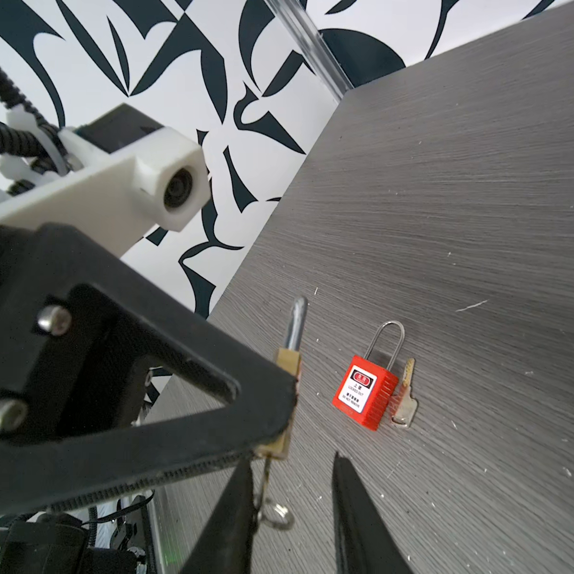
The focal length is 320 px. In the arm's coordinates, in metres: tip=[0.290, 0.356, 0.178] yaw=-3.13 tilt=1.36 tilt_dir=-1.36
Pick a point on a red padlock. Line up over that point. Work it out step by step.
Red padlock: at (368, 387)
Going straight down, the gripper lands at: (291, 473)
Gap right in the picture ≈ -0.045 m (measured in the arm's xy plane; from this camera angle, the point appears right of the landing spot)
Gap up in the picture ≈ 0.105 m
Picture right, in the arm's axes = (cos(yaw), sin(yaw)) = (cos(-3.13), sin(-3.13)) = (-1.000, -0.012)
Picture up, in the arm's axes = (-sin(yaw), cos(yaw)) = (0.012, -1.000)
Move = gap right × picture right + gap up × picture up = -0.045 × (-1.000, -0.012) + 0.105 × (0.012, -1.000) = (0.046, -0.104) m
New position = tip + move = (0.290, 0.356) + (0.046, -0.104) = (0.336, 0.252) m
Length of the move = √(0.046² + (-0.104)²) = 0.114 m
Already lined up (within 0.02 m)? 0.114 ≥ 0.02, so no
